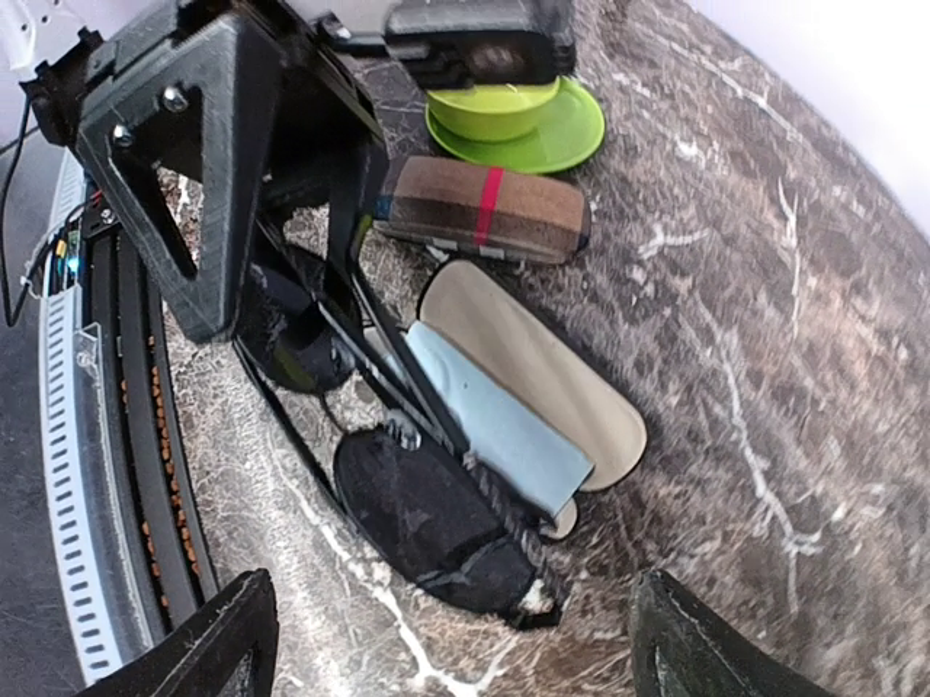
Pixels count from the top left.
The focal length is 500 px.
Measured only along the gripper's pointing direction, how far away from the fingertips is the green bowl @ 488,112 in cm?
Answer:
Approx. 31.0 centimeters
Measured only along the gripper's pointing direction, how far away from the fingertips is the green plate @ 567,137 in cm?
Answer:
Approx. 35.5 centimeters
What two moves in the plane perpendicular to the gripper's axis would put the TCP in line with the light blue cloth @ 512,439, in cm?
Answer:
Right by 3.3 centimeters, down by 7.6 centimeters
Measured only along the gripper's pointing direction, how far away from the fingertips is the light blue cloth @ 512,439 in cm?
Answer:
Approx. 16.4 centimeters
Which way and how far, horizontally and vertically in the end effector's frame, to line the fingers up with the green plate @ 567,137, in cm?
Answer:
Right by 9.4 centimeters, up by 8.2 centimeters
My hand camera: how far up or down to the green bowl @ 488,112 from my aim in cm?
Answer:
Up by 9.9 centimeters
